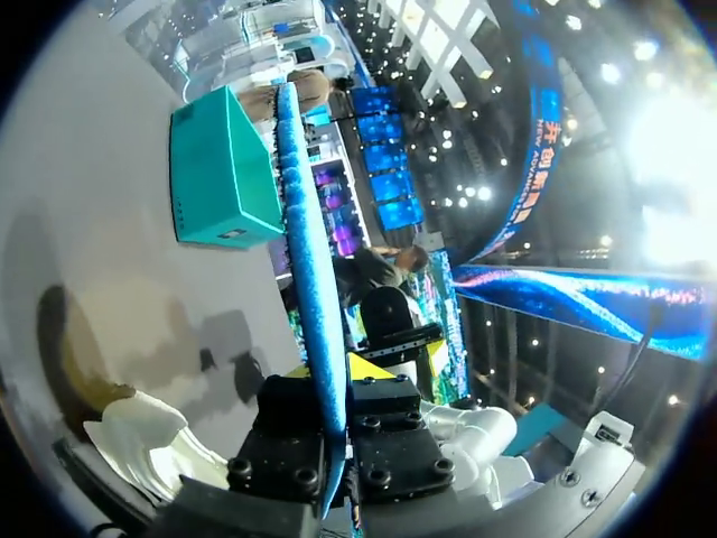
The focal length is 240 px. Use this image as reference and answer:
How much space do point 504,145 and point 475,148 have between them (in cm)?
80.1

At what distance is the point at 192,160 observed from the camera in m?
0.33

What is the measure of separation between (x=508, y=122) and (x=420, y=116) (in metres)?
2.67

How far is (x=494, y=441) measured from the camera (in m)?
0.32

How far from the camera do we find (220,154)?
33.4 cm

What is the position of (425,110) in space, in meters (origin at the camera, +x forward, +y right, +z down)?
(4.870, 1.887, -4.036)

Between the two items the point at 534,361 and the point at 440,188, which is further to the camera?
the point at 440,188

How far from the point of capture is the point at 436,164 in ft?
17.99

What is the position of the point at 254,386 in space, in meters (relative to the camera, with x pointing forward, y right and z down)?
(0.477, -0.227, 0.277)

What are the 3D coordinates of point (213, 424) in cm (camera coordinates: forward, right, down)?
(27.5, -22.4, 25.3)

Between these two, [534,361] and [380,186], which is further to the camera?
[380,186]

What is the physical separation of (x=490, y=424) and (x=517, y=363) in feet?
19.32

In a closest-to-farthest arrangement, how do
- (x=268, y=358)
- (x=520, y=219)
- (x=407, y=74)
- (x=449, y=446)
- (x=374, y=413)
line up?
(x=374, y=413), (x=449, y=446), (x=268, y=358), (x=520, y=219), (x=407, y=74)

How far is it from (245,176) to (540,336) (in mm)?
5575

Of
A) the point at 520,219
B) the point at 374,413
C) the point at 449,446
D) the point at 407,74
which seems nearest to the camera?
the point at 374,413

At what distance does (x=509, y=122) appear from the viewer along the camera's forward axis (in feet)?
10.10

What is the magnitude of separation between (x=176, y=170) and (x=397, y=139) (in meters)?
6.50

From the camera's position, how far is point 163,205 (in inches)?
11.96

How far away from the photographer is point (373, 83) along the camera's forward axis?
17.732 ft

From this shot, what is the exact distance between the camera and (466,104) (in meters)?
3.86

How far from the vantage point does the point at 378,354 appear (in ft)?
0.97

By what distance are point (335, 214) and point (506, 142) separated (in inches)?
163.66

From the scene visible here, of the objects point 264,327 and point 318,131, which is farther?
point 318,131
